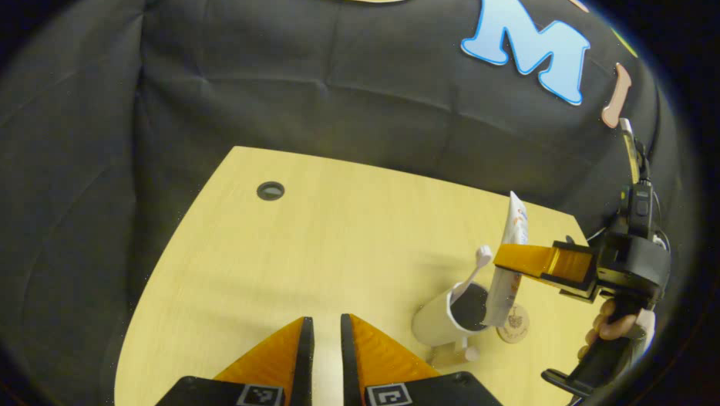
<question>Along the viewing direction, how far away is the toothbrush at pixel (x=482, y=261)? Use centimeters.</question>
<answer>24.7 cm</answer>
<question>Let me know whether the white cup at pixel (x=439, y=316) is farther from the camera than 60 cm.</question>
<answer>no</answer>
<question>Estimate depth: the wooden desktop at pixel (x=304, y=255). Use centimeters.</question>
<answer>40.2 cm</answer>
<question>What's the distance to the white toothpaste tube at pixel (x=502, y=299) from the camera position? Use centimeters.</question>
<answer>23.2 cm</answer>
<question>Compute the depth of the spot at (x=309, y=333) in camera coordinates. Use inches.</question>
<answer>4.7 in</answer>
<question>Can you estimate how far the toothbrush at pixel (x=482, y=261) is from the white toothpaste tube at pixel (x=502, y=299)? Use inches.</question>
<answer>2.4 in</answer>
